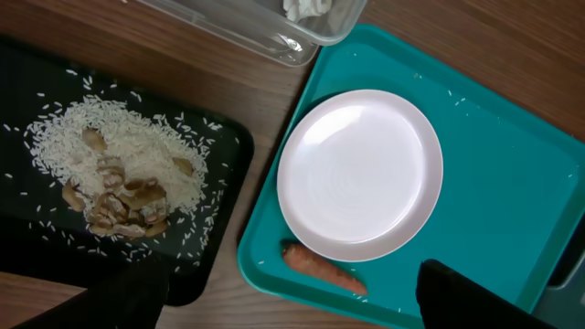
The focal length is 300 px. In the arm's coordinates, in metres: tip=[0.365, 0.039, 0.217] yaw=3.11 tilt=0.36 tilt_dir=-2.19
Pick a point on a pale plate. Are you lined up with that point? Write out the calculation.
Pale plate: at (360, 177)
Spot straight below the gripper: (249, 165)
Offset right in the image ≈ 0.123 m
Offset up in the image ≈ -0.017 m
Image right, in the arm's axes = (cos(yaw), sin(yaw)) = (cos(3.11), sin(3.11)) = (-1.000, 0.032)
Image up, in the arm's axes = (-sin(yaw), cos(yaw)) = (-0.032, -1.000)
Move = offset right × image right + offset up × image up = 0.123 × (-1.000, 0.032) + (-0.017) × (-0.032, -1.000) = (-0.122, 0.021) m
Goal = tip + move = (0.365, 0.039) + (-0.122, 0.021) = (0.243, 0.060) m
Length of the move = √((-0.122)² + 0.021²) = 0.124 m
Lined up (within 0.02 m)? 0.124 ≥ 0.02, so no
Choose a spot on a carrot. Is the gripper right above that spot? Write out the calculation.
Carrot: at (303, 260)
Spot straight below the gripper: (249, 165)
Offset right in the image ≈ 0.054 m
Offset up in the image ≈ -0.101 m
Image right, in the arm's axes = (cos(yaw), sin(yaw)) = (cos(3.11), sin(3.11)) = (-1.000, 0.032)
Image up, in the arm's axes = (-sin(yaw), cos(yaw)) = (-0.032, -1.000)
Move = offset right × image right + offset up × image up = 0.054 × (-1.000, 0.032) + (-0.101) × (-0.032, -1.000) = (-0.051, 0.103) m
Goal = tip + move = (0.365, 0.039) + (-0.051, 0.103) = (0.314, 0.142) m
Length of the move = √((-0.051)² + 0.103²) = 0.115 m
Lined up (within 0.02 m)? 0.115 ≥ 0.02, so no
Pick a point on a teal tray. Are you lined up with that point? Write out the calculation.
Teal tray: at (496, 232)
Spot straight below the gripper: (249, 165)
Offset right in the image ≈ 0.320 m
Offset up in the image ≈ -0.097 m
Image right, in the arm's axes = (cos(yaw), sin(yaw)) = (cos(3.11), sin(3.11)) = (-1.000, 0.032)
Image up, in the arm's axes = (-sin(yaw), cos(yaw)) = (-0.032, -1.000)
Move = offset right × image right + offset up × image up = 0.320 × (-1.000, 0.032) + (-0.097) × (-0.032, -1.000) = (-0.317, 0.107) m
Goal = tip + move = (0.365, 0.039) + (-0.317, 0.107) = (0.048, 0.146) m
Length of the move = √((-0.317)² + 0.107²) = 0.335 m
Lined up (within 0.02 m)? 0.335 ≥ 0.02, so no
